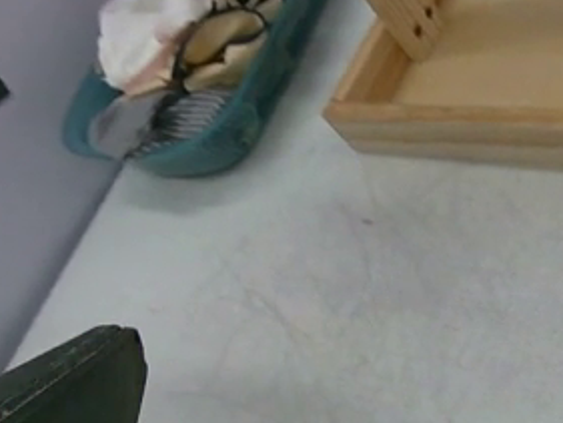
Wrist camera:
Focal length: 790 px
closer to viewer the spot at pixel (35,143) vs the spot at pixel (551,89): spot at pixel (551,89)
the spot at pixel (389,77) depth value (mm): 677
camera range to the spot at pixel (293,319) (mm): 620
